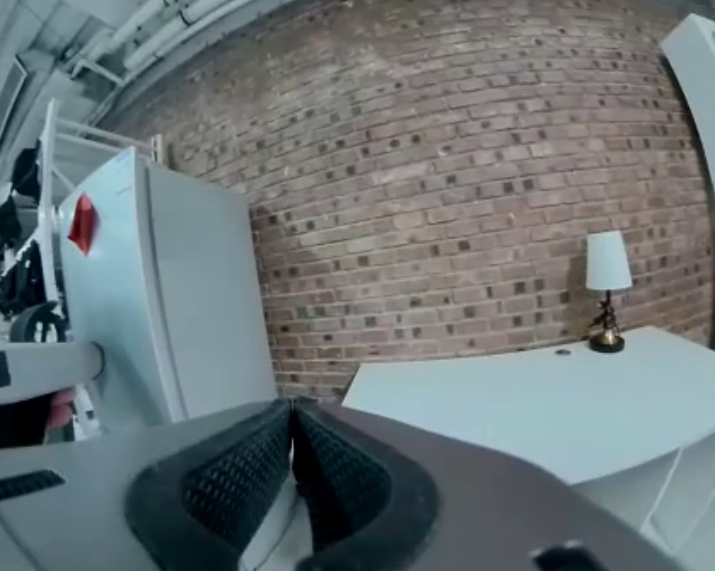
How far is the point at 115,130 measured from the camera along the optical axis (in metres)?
1.05

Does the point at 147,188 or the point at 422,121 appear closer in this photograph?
the point at 147,188

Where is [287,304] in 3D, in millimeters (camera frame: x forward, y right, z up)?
(985, -274, -77)

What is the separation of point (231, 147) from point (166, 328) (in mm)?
852

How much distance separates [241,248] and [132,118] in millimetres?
1324

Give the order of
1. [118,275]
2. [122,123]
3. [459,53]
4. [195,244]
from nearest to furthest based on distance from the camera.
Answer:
[118,275], [195,244], [459,53], [122,123]

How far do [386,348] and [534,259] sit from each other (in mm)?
596

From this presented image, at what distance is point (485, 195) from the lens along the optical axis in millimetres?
813

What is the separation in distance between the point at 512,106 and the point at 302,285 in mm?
1008

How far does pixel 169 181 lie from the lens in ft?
1.67

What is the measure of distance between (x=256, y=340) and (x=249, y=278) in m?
0.23

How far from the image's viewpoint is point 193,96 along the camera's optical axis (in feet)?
3.03

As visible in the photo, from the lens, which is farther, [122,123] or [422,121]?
[122,123]

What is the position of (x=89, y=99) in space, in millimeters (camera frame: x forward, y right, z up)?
(777, -1528, 1125)

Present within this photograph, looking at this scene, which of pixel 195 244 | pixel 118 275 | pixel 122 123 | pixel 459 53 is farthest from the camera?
pixel 122 123

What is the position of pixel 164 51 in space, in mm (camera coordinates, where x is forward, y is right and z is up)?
(747, -889, 1174)

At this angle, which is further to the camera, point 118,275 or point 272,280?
point 272,280

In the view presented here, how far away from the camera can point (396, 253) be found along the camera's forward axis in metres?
0.89

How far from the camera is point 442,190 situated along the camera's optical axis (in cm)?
83.4

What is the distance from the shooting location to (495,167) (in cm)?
79.2

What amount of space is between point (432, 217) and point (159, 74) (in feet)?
5.58

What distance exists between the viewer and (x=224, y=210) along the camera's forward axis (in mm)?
747

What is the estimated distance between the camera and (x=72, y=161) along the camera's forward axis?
0.59 meters
